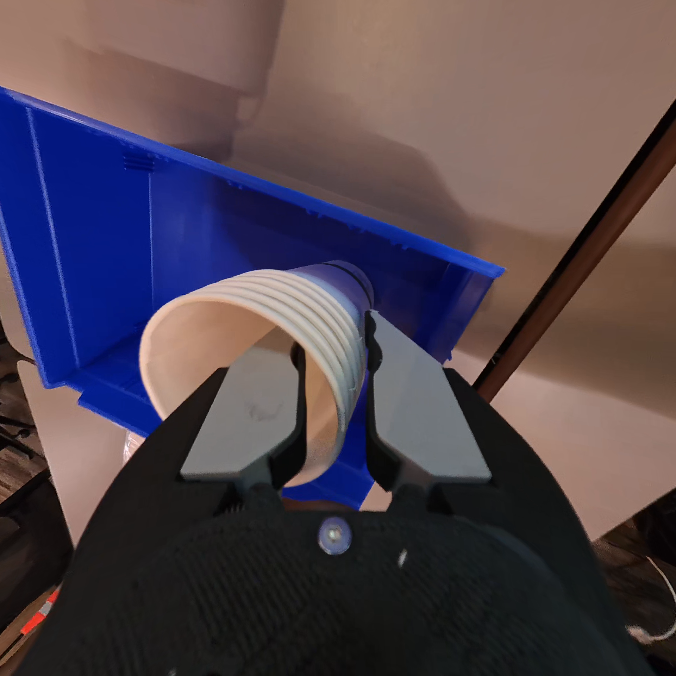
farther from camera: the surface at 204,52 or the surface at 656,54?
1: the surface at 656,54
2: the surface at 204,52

2

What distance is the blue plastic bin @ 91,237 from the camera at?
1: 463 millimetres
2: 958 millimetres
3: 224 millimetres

3

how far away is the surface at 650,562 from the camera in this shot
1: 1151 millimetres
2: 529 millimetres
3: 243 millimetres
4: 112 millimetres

1

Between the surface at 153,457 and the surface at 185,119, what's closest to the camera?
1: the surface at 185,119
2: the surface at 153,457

2

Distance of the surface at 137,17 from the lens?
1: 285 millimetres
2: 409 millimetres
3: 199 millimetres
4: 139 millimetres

3

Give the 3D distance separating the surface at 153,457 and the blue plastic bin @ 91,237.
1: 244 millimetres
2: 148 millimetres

1

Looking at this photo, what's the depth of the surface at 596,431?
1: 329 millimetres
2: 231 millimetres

2

